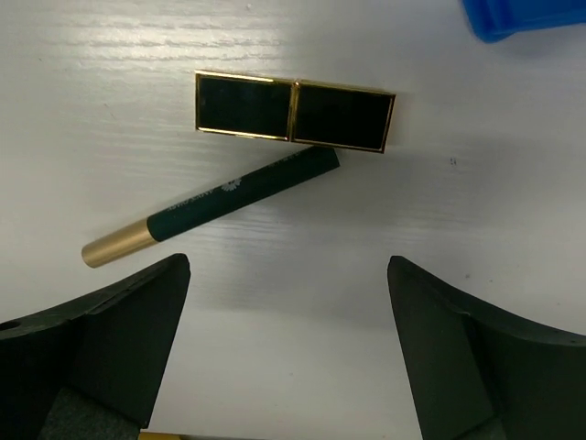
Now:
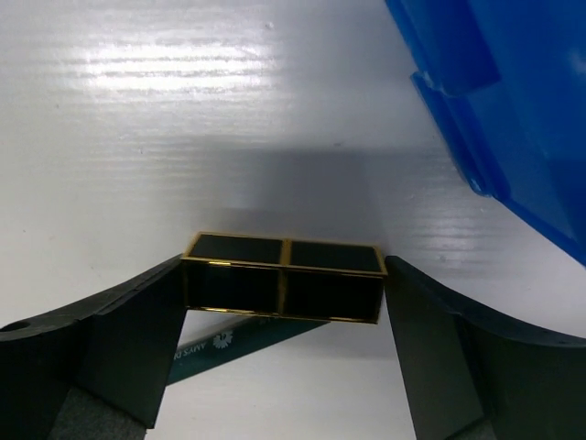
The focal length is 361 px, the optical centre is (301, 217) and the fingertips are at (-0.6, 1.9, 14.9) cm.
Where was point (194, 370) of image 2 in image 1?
[202, 218]
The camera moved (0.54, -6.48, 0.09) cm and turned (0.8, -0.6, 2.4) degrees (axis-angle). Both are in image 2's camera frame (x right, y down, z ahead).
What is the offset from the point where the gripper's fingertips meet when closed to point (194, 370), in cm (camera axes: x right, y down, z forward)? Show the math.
Match in image 1: (202, 218)
Lens distortion: small
With the camera's turn undone = (202, 218) rotated by (-0.8, 0.6, -2.4) degrees = (206, 227)
Shift in y = 227 - 370 = -143 px
Pixels from centre = 227 - 217 = 10 px
Depth = (focal length * move down - pixels from centre * move ahead) / shift = (361 * (-6.48) - 10 * 0.09) / (-143) = (-2339.28 - 0.9) / (-143) = -2340.18 / (-143) = 16.4 cm
Right of the camera = (x - centre x) * depth / focal length = (194 - 301) * 16.4 / 361 = -4.9 cm
Down from the camera = (y - centre y) * depth / focal length = (370 - 217) * 16.4 / 361 = 7.0 cm
Offset = (right, down, depth) - fingertips = (-4.9, 7.0, 16.4) - (-0.6, 1.9, 14.9) = (-4.3, 5.1, 1.5) cm
Would closing now pinch that exact spot? no
